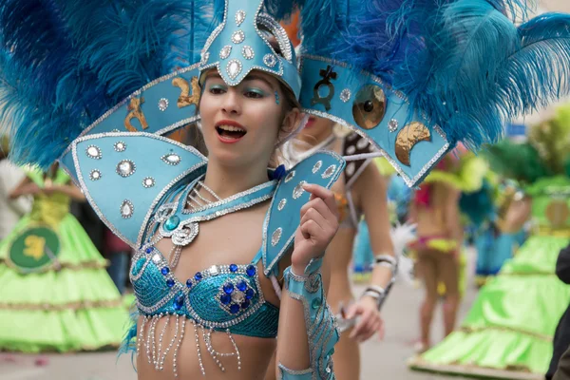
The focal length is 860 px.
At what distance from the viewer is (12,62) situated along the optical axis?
290 cm

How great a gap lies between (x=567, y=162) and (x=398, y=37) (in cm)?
481

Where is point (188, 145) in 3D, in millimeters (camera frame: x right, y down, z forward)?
(-328, -150, 2916)

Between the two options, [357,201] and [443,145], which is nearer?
[443,145]

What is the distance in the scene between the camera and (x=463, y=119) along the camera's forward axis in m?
2.33

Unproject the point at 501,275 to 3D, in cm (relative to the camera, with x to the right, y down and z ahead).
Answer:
(183, 73, 724)

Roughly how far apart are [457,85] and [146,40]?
1092mm

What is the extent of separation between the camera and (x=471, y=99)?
91.2 inches

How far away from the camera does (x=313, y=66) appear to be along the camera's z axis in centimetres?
265

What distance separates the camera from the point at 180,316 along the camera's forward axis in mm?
2453

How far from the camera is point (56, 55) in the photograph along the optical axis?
2.90 m

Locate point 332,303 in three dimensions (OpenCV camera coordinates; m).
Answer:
(0.22, 0.53, 3.98)

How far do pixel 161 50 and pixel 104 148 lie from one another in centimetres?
40

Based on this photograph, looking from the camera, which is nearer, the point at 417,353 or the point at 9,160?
the point at 9,160

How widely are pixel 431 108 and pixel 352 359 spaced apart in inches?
70.8

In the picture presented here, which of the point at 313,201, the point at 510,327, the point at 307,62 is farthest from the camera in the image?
the point at 510,327

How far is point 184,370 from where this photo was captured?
2.42 metres

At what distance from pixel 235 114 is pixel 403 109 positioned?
0.48 meters

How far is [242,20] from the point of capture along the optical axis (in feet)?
8.25

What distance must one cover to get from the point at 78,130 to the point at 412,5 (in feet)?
4.14

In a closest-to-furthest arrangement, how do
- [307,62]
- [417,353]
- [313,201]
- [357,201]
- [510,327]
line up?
[313,201]
[307,62]
[357,201]
[510,327]
[417,353]

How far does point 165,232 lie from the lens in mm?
2574

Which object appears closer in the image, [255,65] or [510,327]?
[255,65]
